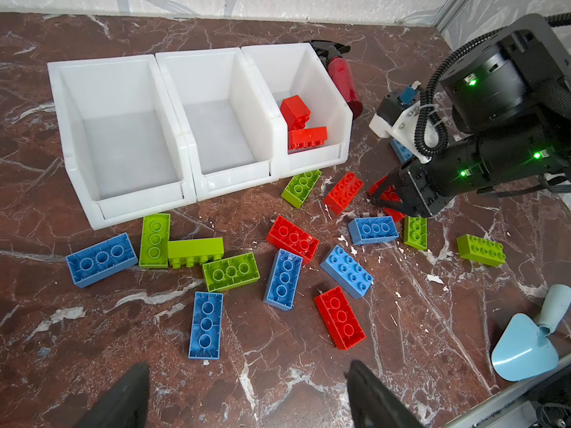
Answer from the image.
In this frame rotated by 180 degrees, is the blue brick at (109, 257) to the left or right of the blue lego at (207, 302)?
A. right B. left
A.

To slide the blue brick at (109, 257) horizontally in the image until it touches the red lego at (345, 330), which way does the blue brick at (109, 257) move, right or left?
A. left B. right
B.

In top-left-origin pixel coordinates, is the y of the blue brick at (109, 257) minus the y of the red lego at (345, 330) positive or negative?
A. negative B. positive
A.

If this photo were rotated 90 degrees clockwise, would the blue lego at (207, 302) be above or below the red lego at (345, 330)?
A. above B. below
A.

